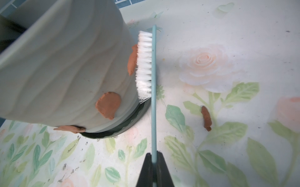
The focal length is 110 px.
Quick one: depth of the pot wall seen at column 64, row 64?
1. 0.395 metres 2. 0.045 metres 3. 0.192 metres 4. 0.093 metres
4

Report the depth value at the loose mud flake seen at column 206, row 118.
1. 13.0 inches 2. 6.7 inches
2

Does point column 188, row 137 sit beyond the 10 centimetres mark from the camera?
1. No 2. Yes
2

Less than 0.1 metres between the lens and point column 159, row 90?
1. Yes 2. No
2

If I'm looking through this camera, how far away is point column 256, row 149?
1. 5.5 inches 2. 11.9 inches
1

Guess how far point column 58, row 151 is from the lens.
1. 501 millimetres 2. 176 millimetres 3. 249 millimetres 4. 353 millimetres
3

